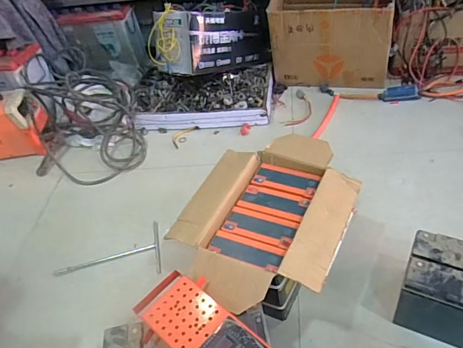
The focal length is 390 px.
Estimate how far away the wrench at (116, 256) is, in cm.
107.7
